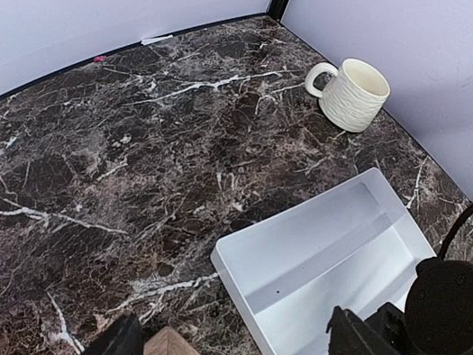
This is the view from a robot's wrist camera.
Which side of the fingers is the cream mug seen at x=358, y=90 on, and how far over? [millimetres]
right 187
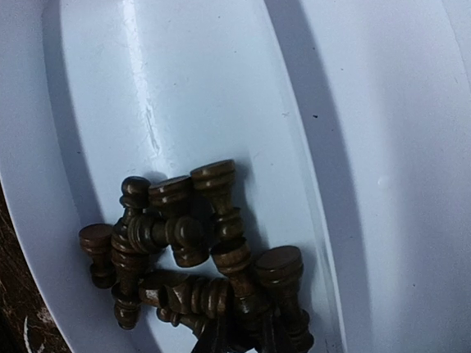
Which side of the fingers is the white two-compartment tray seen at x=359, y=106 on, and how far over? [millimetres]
right 41
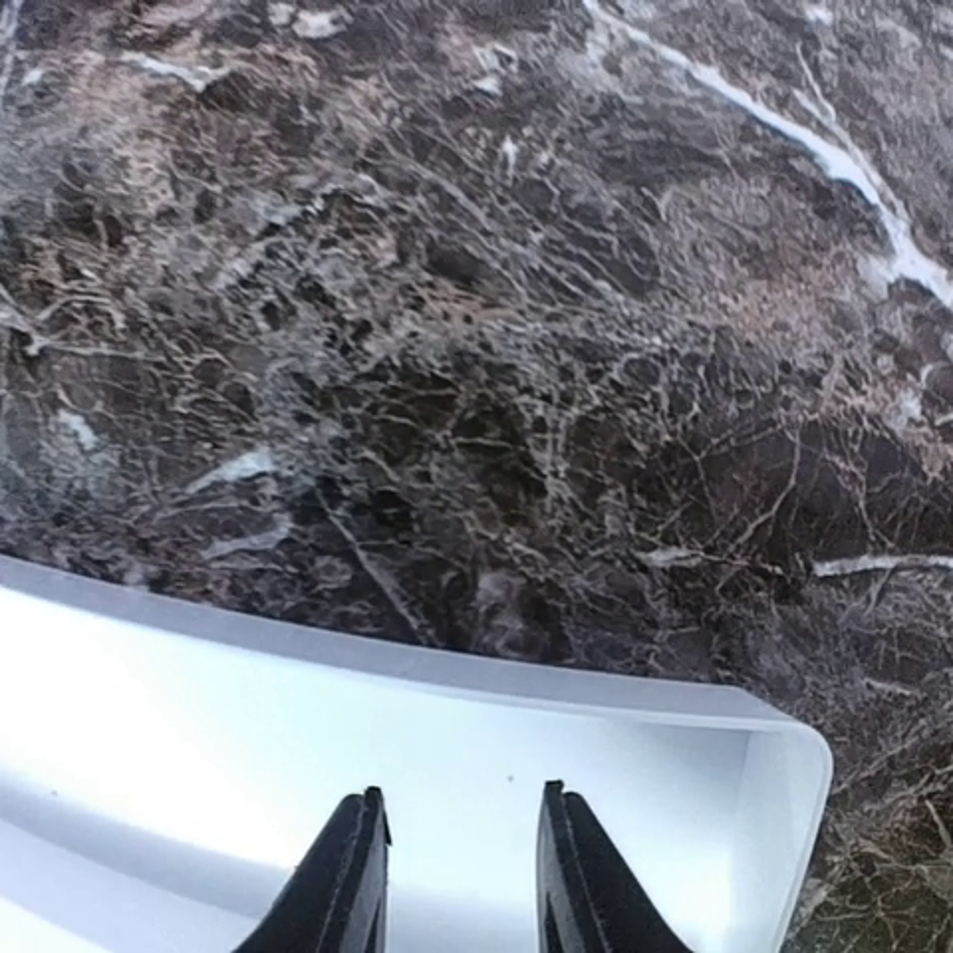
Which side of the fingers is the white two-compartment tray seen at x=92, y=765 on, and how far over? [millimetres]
left 95
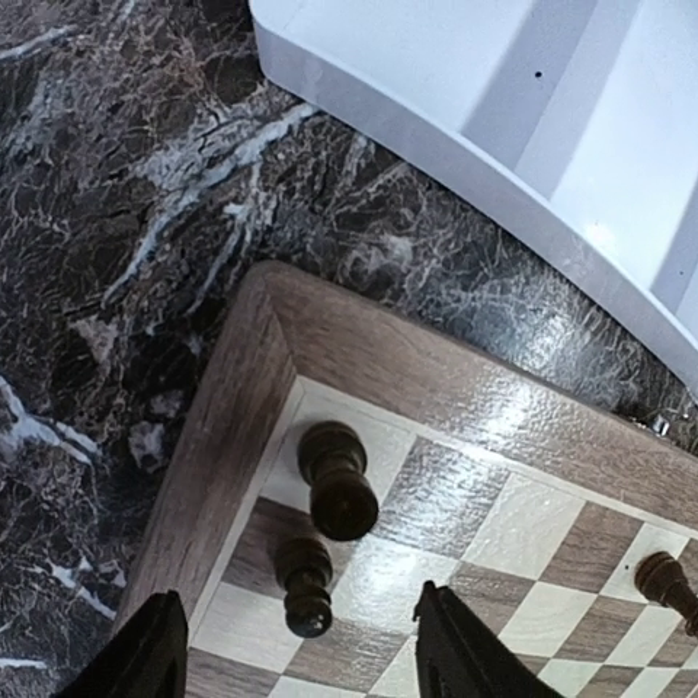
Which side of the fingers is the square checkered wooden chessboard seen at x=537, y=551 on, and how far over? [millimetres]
right 71
